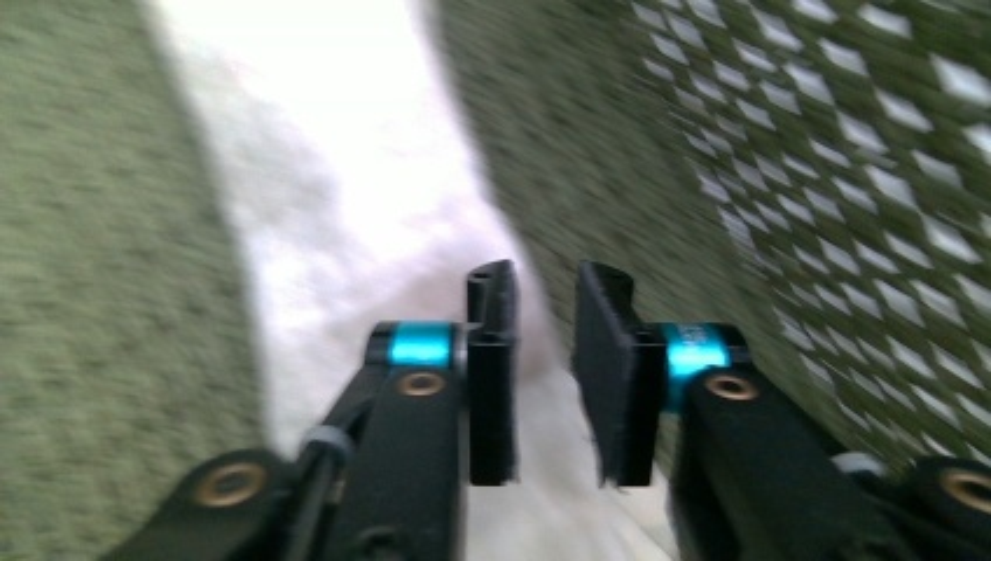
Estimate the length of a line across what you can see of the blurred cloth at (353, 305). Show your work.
Physical span ≈ 8.2 cm
Edge pixels: (258, 352), (509, 231)
Span in the image = √((509 - 258)² + (352 - 231)²) = 279 px
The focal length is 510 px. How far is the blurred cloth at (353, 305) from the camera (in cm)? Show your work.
Distance = focal length × physical span / span in the image = 510 × 8.2 / 279 = 15.0 cm
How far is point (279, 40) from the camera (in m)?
0.15
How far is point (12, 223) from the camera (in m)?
0.15
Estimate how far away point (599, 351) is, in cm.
8.8
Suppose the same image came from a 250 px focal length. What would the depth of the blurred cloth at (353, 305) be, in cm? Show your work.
Distance = focal length × physical span / span in the image = 250 × 8.2 / 279 = 7.3 cm
